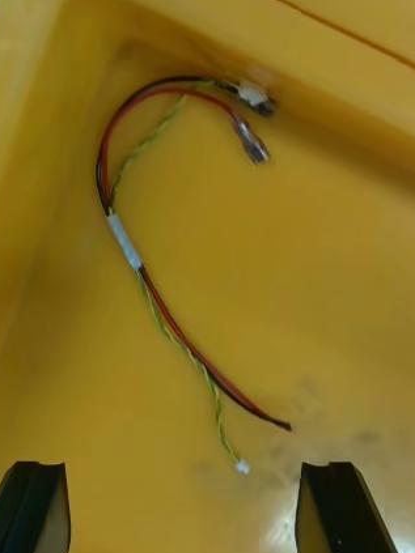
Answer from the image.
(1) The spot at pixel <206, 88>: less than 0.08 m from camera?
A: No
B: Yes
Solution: A: No
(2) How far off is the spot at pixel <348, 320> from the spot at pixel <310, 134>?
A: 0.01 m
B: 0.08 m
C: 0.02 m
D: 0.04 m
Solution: B: 0.08 m
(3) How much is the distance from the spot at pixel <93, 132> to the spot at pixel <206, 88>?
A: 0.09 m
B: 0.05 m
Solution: B: 0.05 m
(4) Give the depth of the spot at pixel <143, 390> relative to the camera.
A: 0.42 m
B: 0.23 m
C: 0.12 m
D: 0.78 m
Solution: B: 0.23 m
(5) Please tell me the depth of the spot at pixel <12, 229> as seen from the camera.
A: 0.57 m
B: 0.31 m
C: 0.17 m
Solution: C: 0.17 m
